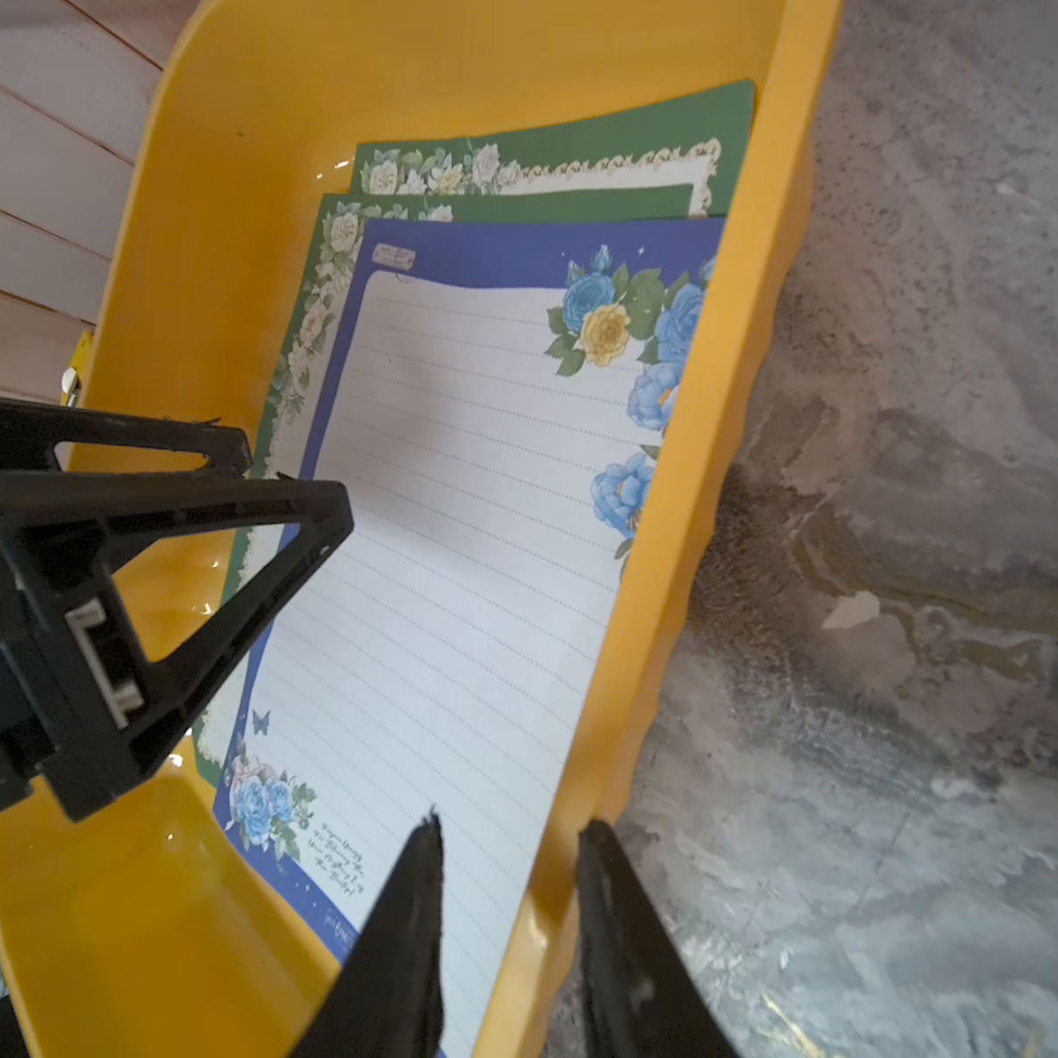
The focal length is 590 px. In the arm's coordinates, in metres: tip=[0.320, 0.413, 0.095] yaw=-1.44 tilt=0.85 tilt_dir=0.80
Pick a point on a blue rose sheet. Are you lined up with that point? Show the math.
Blue rose sheet: at (515, 336)
Going straight down, the gripper lands at: (534, 849)
Error right in the image ≈ -0.046 m
Error up in the image ≈ 0.122 m
Image right, in the arm's axes = (cos(yaw), sin(yaw)) = (cos(-1.44), sin(-1.44)) = (0.130, -0.991)
Image up, in the arm's axes = (-sin(yaw), cos(yaw)) = (0.991, 0.130)
Move = error right * image right + error up * image up = -0.046 * (0.130, -0.991) + 0.122 * (0.991, 0.130) = (0.115, 0.061) m
Goal = tip + move = (0.320, 0.413) + (0.115, 0.061) = (0.435, 0.474) m
Length of the move = sqrt(0.115^2 + 0.061^2) = 0.130 m
Lined up (within 0.02 m)? 0.130 >= 0.02, so no
